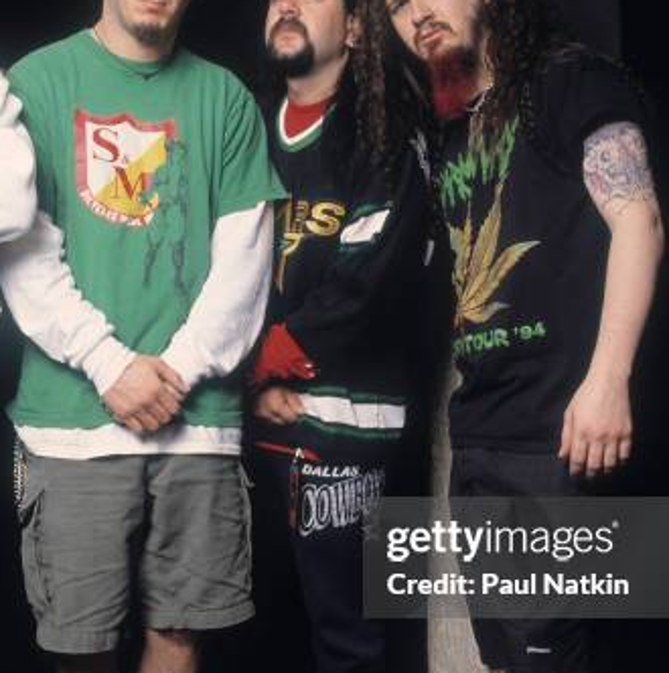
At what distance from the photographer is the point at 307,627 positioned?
3.65 meters

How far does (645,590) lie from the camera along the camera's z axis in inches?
171

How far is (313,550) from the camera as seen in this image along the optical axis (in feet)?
9.34

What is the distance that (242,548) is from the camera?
2.67 meters

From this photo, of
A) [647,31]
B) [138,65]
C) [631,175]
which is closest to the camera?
[631,175]

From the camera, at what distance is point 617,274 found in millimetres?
2184

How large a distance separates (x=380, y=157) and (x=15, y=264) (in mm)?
763

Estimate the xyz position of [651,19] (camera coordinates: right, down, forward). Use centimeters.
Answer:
(94, -95, 408)

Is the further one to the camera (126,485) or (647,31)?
(647,31)

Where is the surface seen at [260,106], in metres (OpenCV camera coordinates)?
(-0.17, -0.52, 3.03)

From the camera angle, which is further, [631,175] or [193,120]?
[193,120]

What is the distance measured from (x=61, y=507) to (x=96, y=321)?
359mm

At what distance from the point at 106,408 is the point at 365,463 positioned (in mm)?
609

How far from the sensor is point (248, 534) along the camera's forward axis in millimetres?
2695

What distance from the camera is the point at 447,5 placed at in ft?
8.12

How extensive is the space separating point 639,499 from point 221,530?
1.97m

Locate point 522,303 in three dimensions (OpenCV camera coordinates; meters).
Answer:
(0.32, -0.06, 2.32)

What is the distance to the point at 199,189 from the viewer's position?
2.61 metres

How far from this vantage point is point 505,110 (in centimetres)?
238

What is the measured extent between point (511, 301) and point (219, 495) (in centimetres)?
71

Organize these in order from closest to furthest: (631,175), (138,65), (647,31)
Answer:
1. (631,175)
2. (138,65)
3. (647,31)

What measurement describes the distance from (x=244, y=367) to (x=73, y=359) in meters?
0.45

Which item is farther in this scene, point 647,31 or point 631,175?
point 647,31
